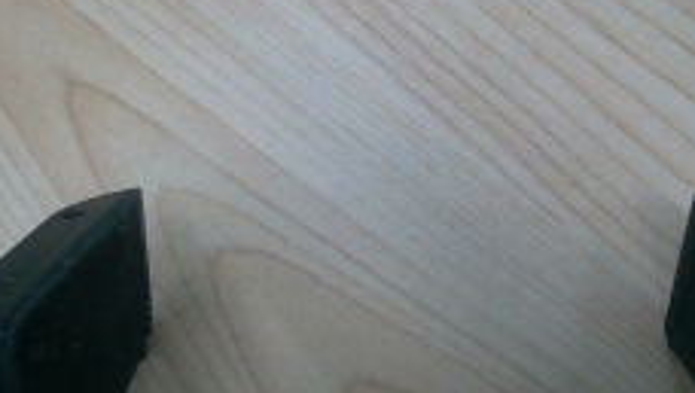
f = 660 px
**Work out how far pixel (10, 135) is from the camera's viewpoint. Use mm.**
about 119 mm

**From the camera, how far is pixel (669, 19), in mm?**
about 131 mm

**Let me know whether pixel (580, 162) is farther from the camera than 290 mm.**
no

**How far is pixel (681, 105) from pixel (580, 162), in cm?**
about 2.4 cm

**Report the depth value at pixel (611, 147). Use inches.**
about 4.6 in

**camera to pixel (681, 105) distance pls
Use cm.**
about 12.2 cm

